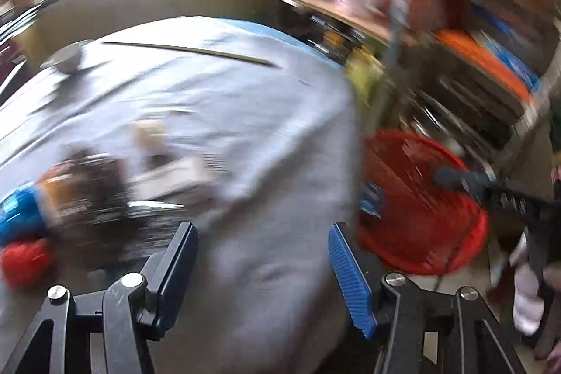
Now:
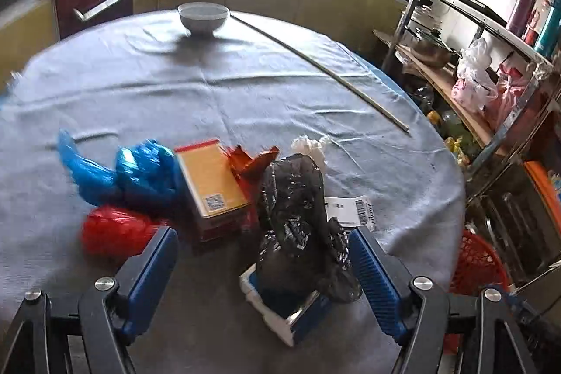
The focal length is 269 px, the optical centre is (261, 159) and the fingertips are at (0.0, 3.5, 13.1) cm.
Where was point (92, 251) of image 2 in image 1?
[13, 285]
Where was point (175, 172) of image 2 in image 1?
[38, 199]
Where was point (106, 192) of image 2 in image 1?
[3, 238]
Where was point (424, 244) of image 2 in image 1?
[301, 167]
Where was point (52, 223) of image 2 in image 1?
out of view
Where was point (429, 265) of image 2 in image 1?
[312, 188]
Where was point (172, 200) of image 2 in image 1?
[40, 221]
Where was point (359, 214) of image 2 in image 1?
[206, 168]
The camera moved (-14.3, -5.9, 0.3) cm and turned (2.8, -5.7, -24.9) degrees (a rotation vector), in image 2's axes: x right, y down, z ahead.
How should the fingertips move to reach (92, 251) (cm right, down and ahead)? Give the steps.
Match in image 1: (13, 285)
Lens distortion: too large to triangulate
Estimated depth ≈ 19.4 cm
Right of the camera ≈ -15.0 cm
Down from the camera ≈ 8.1 cm
From the fingertips = (right, down, depth) - fingertips = (-15.0, 8.1, 19.4) - (0.0, 3.5, 13.1) = (-15.0, 4.6, 6.3) cm
Between the fingers? no
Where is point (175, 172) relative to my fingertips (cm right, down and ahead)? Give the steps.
Match in image 1: (38, 199)
Lens distortion: too large to triangulate
Estimated depth ≈ 23.3 cm
Right of the camera ≈ -7.7 cm
Down from the camera ≈ 1.2 cm
From the fingertips = (right, down, depth) - fingertips = (-7.7, 1.2, 23.3) - (0.0, 3.5, 13.1) = (-7.7, -2.3, 10.2) cm
Between the fingers? no
